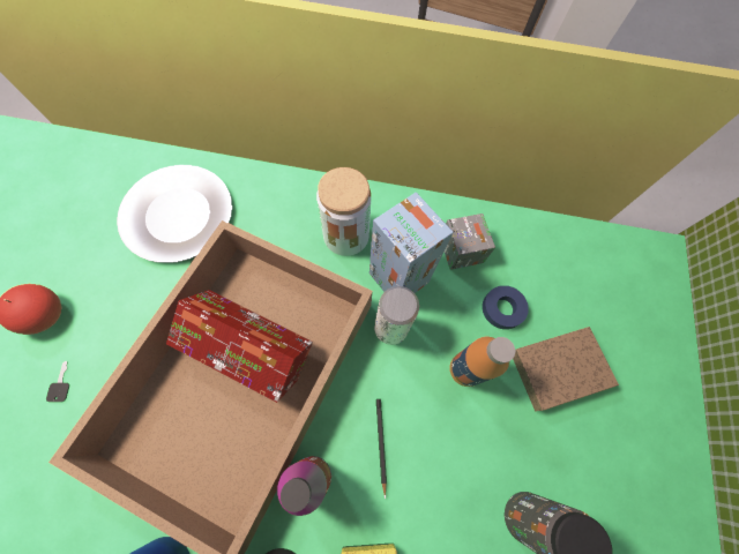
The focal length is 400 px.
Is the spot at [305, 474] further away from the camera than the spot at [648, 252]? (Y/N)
N
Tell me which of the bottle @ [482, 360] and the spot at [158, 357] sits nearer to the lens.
the bottle @ [482, 360]
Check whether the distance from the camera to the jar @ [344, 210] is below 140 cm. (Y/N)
Y
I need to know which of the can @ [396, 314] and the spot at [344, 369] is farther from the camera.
the spot at [344, 369]
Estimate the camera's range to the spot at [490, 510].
55.0 cm
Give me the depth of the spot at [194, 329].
54.6 cm
